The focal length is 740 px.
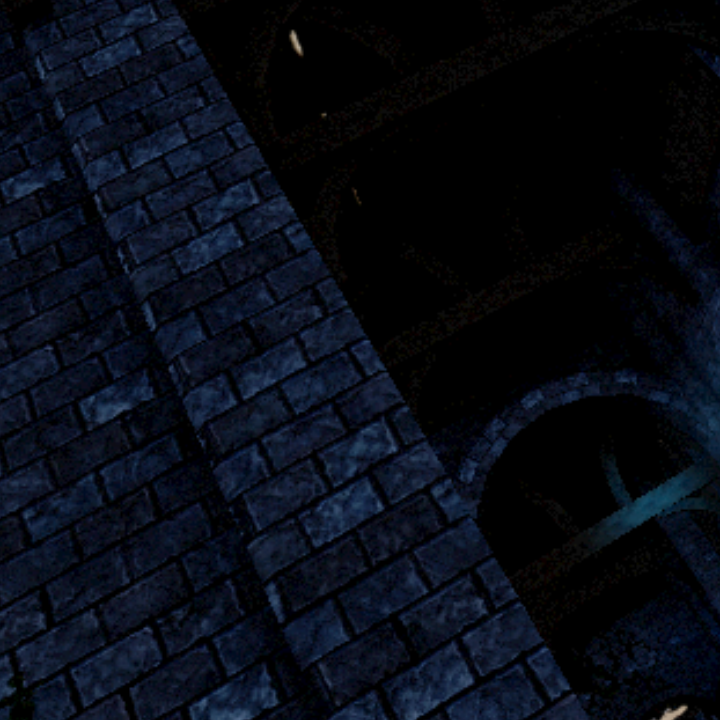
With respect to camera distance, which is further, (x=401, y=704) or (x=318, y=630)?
(x=318, y=630)

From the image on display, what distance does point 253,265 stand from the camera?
363cm

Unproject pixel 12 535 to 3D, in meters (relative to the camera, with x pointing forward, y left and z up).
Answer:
(3.63, 1.49, -0.80)

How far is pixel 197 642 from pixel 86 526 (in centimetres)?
77

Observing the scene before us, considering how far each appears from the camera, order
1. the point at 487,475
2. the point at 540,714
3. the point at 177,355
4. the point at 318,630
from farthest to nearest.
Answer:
1. the point at 487,475
2. the point at 177,355
3. the point at 318,630
4. the point at 540,714

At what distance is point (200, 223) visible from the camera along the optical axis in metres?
3.82

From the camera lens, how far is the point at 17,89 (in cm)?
500

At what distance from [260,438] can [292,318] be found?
576 millimetres

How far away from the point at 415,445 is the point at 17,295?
94.4 inches

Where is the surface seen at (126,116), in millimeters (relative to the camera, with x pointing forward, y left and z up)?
(4260, 1155, 1245)

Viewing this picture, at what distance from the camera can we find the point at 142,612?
3313 millimetres

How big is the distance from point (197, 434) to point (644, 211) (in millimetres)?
8479

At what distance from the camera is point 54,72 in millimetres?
4531

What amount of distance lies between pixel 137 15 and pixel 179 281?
6.09 feet

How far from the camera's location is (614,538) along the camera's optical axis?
464 inches

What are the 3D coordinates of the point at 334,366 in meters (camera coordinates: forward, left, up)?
(3.29, 0.08, -0.04)

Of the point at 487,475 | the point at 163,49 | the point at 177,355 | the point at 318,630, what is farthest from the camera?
the point at 487,475

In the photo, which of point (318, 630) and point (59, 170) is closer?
point (318, 630)

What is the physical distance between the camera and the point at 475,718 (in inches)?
98.7

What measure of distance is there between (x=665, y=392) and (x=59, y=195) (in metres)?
10.0

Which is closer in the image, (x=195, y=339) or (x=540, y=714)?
(x=540, y=714)

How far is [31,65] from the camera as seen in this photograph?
5.07 m

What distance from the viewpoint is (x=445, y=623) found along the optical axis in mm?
2678
